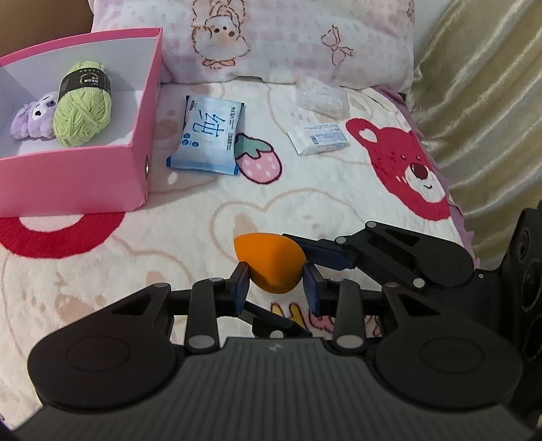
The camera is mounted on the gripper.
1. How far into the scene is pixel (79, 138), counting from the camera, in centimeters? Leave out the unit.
22.4
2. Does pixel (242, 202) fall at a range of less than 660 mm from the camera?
Yes
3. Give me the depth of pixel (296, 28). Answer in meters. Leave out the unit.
0.340
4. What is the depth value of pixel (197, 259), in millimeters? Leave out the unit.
242
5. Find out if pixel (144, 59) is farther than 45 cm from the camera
No
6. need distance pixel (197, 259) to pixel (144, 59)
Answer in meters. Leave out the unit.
0.273
